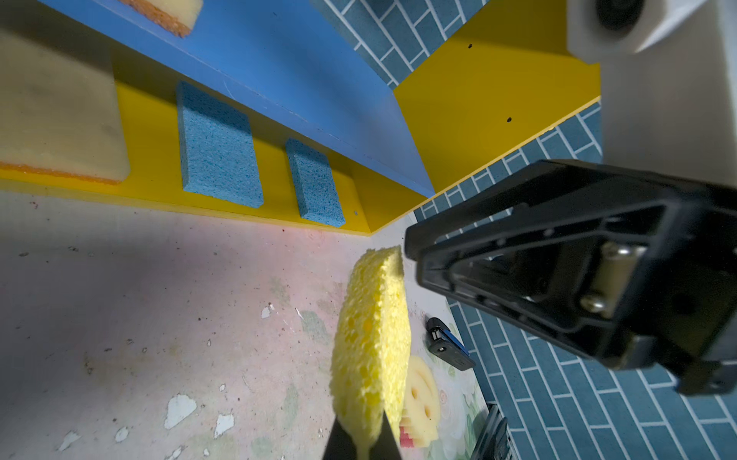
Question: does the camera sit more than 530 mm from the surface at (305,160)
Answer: No

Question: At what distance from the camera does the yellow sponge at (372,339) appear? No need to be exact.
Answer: 77 mm

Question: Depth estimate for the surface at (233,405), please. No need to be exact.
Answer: 216 mm

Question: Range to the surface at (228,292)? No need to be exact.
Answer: 249 mm

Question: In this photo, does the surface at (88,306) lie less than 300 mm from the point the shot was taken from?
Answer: Yes

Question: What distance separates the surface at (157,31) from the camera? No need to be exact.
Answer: 118 mm

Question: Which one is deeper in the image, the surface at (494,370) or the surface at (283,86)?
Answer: The surface at (494,370)

